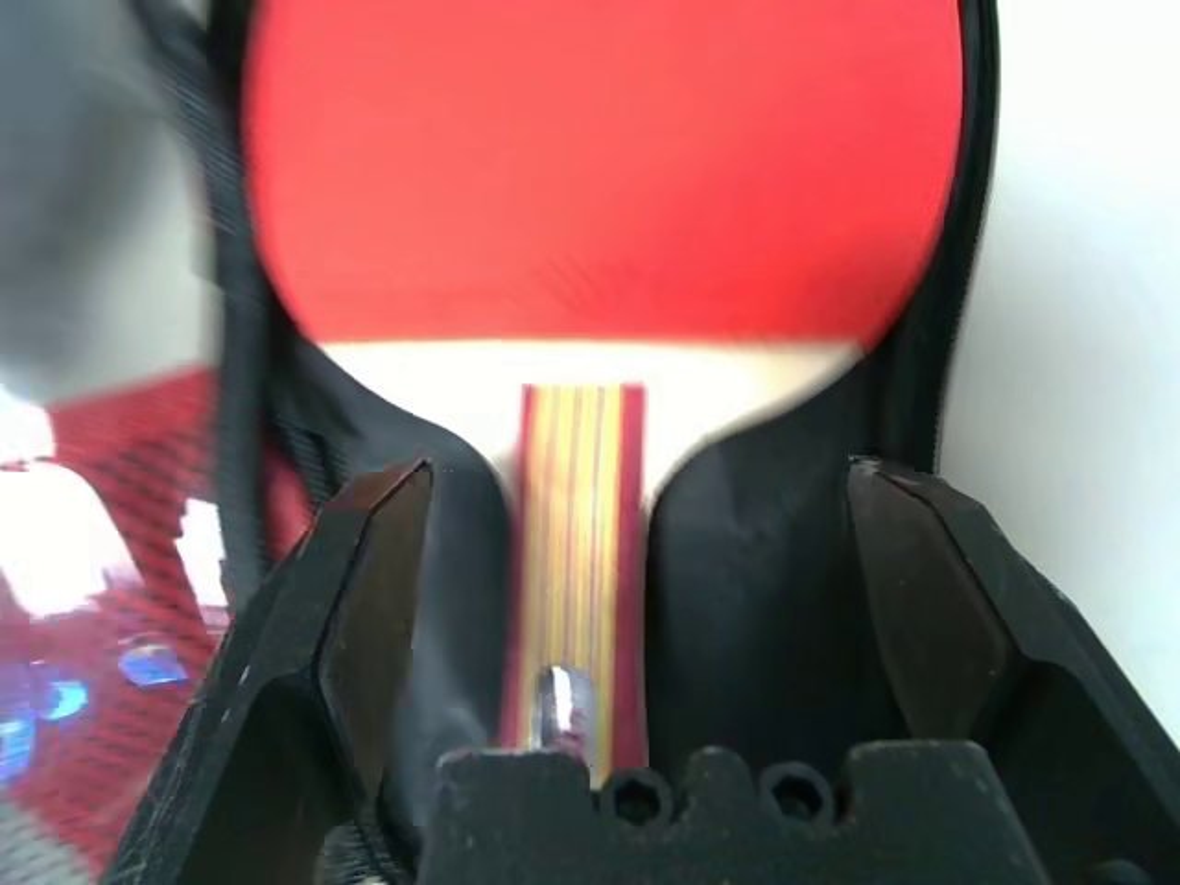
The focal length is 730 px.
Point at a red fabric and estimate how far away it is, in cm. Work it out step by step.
Location: (697, 170)
Edges: (251, 172), (952, 172)
Apparent size = 952 - 251 = 701 px
True size: about 13.6 cm
Depth = focal length * true size / apparent size = 730 * 13.6 / 701 = 14.2 cm
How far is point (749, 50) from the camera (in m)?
0.137
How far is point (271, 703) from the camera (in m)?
0.073
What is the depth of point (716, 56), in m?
0.137
